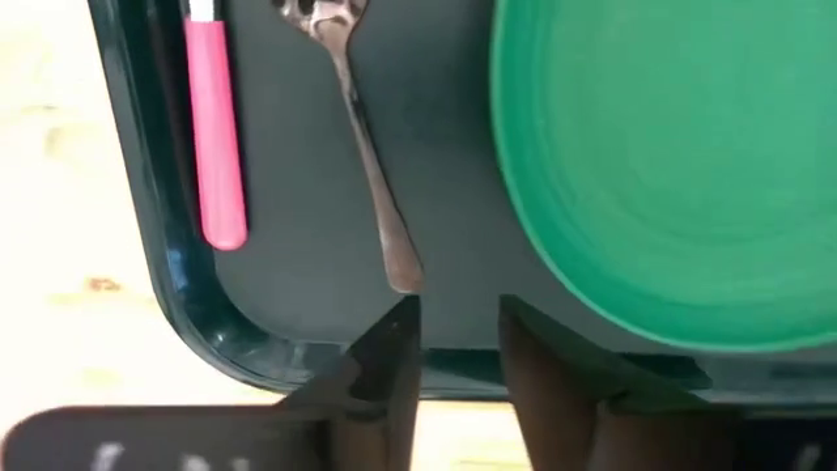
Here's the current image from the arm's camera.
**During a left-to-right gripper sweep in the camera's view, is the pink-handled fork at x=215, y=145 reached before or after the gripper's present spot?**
before

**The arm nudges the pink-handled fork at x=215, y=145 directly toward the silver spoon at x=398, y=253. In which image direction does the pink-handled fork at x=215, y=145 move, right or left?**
right

